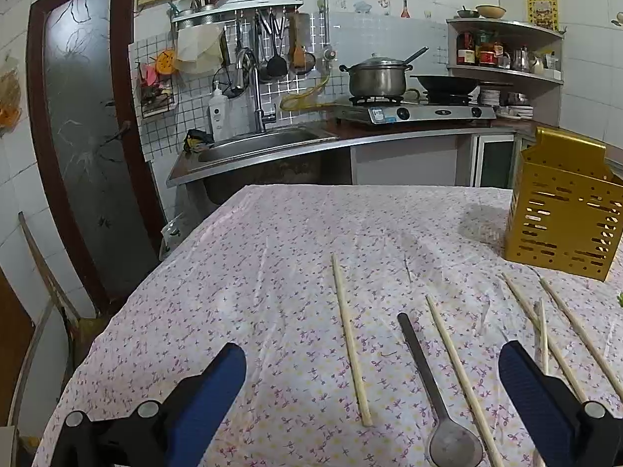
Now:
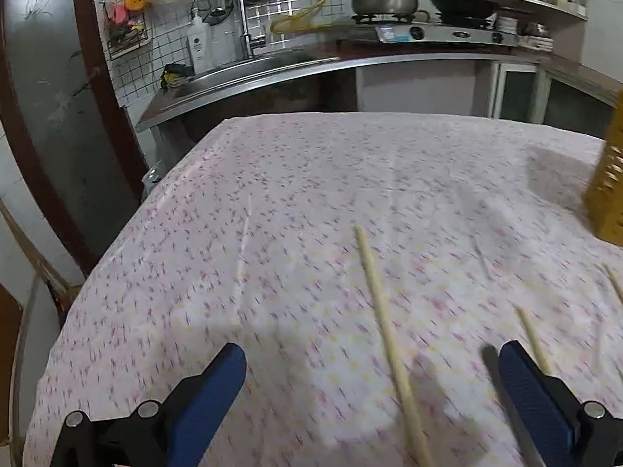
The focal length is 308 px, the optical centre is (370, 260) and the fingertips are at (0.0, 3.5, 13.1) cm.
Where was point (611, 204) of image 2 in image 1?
[512, 234]
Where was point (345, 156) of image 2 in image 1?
[331, 215]
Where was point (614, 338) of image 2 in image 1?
[499, 314]
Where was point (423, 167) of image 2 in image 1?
[381, 221]
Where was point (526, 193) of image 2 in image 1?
[453, 235]
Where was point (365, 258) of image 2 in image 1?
[335, 271]
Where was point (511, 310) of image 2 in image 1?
[422, 297]
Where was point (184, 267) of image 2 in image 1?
[222, 274]
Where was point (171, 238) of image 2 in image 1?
[212, 258]
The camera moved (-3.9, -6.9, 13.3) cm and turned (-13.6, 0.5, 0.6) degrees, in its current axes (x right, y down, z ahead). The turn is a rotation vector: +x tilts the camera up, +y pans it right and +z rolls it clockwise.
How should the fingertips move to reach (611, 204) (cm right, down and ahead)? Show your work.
In image 1: (512, 234)
Lens distortion: too large to triangulate
Depth: about 20.5 cm
Right of the camera: about 21.2 cm
Down from the camera: about -4.9 cm
Offset = (right, down, depth) - fingertips = (21.2, -4.9, 20.5) - (0.0, 3.5, 13.1) = (21.2, -8.4, 7.4) cm
Is that point where the fingertips would close? no
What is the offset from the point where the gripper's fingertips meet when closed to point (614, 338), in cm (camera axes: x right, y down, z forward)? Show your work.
In image 1: (499, 314)
Lens distortion: too large to triangulate
Depth: about 15.8 cm
Right of the camera: about 16.9 cm
Down from the camera: about 5.4 cm
Offset = (right, down, depth) - fingertips = (16.9, 5.4, 15.8) - (0.0, 3.5, 13.1) = (16.9, 1.9, 2.7) cm
Is that point where the fingertips would close? no
